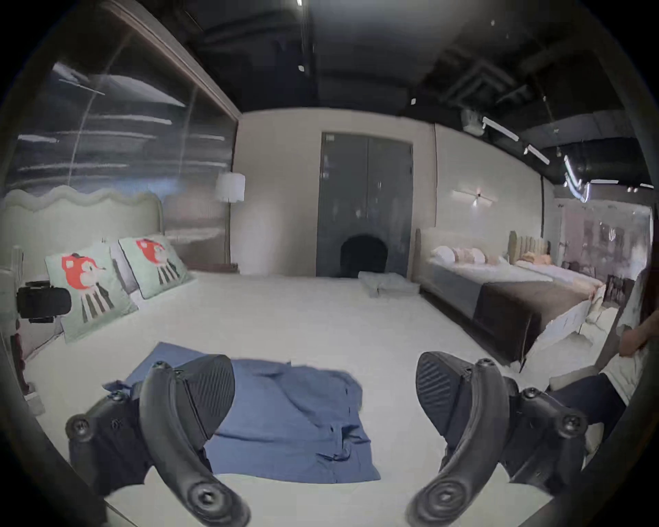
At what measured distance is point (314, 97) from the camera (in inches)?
93.86

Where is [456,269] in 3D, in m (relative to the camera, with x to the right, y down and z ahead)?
(1.443, 0.060, 1.917)

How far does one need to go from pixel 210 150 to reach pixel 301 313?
8.110 feet

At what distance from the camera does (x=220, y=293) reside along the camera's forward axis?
0.915 metres

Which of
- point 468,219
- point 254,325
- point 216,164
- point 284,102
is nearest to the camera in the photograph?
point 254,325

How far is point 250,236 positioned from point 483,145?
458.9 centimetres

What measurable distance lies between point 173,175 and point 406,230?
123.07 inches

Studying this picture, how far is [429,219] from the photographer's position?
282.2 centimetres

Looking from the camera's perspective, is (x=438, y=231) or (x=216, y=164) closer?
(x=216, y=164)

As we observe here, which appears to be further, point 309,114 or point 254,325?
point 309,114

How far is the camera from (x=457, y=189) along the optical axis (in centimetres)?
269.9

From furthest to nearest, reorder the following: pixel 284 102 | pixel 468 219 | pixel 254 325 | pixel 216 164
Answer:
pixel 468 219, pixel 284 102, pixel 216 164, pixel 254 325

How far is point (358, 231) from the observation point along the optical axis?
2846 millimetres

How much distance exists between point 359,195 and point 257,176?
1.553 meters

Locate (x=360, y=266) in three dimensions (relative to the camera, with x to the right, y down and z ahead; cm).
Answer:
(31.0, 2.2, 193.8)

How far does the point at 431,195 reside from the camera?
2.745m

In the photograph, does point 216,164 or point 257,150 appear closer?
point 216,164

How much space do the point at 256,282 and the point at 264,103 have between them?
3.101 metres

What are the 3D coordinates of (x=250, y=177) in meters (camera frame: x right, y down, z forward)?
(-1.203, -1.323, 2.624)

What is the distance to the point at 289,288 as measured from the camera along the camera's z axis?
1081 mm

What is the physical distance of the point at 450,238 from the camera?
8.683 ft

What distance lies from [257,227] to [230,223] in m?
0.469

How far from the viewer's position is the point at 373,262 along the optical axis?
191.8 cm
